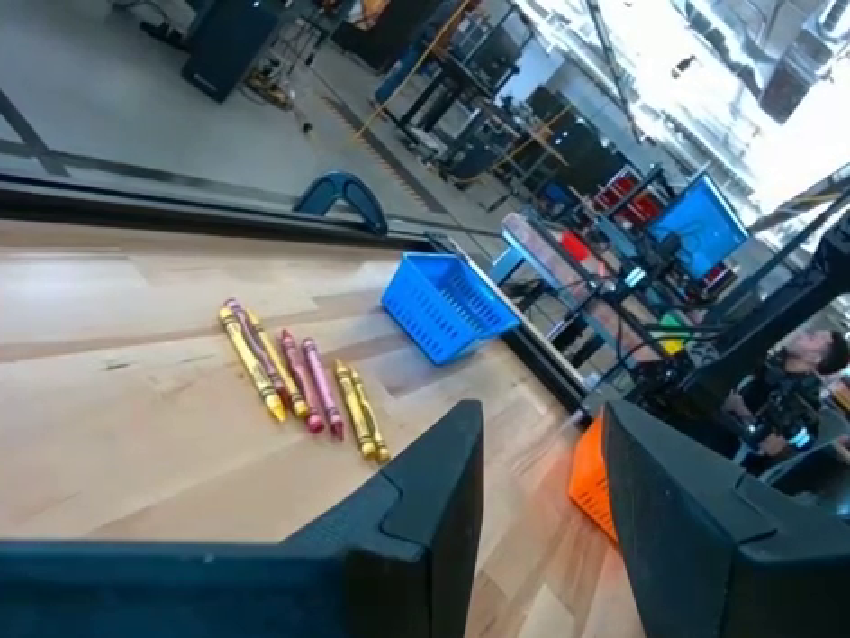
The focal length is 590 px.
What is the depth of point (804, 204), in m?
3.84
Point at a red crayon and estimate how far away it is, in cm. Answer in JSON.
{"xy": [296, 359], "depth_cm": 39.9}
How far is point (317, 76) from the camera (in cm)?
494.8
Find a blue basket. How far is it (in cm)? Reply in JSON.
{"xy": [440, 300], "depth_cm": 54.8}
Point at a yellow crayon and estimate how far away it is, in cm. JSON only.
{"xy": [231, 323], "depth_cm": 37.6}
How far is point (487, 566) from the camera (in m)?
0.40
